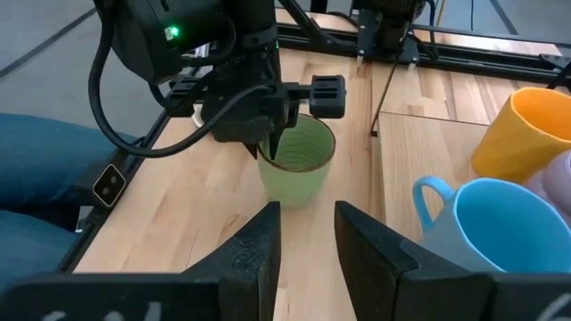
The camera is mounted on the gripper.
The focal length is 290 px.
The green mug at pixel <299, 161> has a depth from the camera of 37 centimetres.
